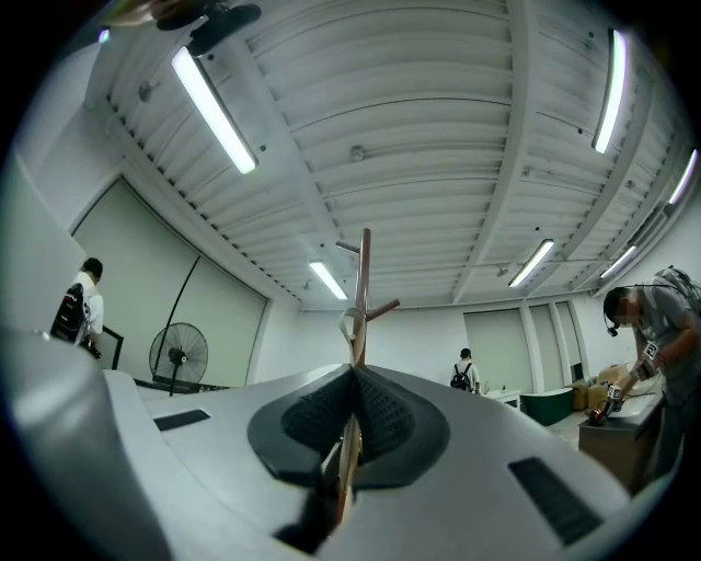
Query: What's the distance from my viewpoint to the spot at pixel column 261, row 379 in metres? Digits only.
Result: 3.94
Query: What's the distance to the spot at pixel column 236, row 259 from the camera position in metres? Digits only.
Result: 3.46
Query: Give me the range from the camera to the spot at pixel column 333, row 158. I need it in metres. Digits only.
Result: 1.81
